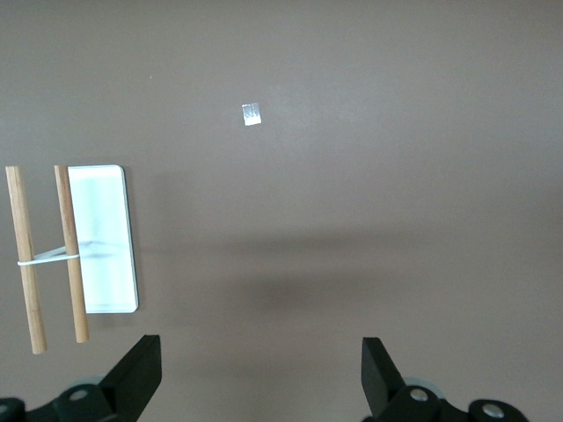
In the actual world, pixel column 186, row 93 is how far from pixel column 476, row 154? Answer: 44 centimetres
In the actual world, the white tray at column 104, row 238 is how far from pixel column 260, row 81? Answer: 35 centimetres
In the actual world, pixel column 359, row 18 is how far from pixel column 239, row 70? Answer: 18 centimetres
In the actual world, pixel column 59, row 297 is how far from pixel column 518, row 202? Answer: 74 centimetres
Distance of the white tray at column 104, row 238 from the lens? Answer: 54 centimetres
What distance separates pixel column 476, row 154 from the camera? Answer: 50 centimetres
